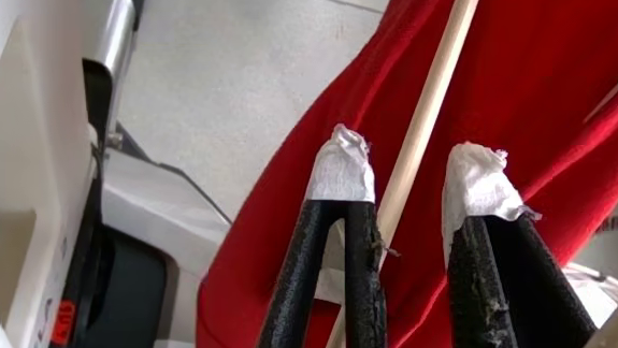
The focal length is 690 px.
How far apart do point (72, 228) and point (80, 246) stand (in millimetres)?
23

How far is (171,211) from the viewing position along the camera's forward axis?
633 millimetres

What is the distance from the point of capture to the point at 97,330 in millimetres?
570

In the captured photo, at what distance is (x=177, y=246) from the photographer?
0.614 meters

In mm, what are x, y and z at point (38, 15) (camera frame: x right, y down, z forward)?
(-74, -44, 197)

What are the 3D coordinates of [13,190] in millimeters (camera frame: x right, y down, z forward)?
(-118, 7, 286)

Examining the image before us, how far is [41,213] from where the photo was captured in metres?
0.301

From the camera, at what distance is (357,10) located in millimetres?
1122

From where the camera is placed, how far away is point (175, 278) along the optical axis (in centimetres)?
60.0

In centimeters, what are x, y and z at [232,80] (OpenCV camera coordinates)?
(-10.7, -13.7, 101.7)

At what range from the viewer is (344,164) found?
0.405ft

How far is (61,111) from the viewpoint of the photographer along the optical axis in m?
0.260

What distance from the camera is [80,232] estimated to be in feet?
1.175
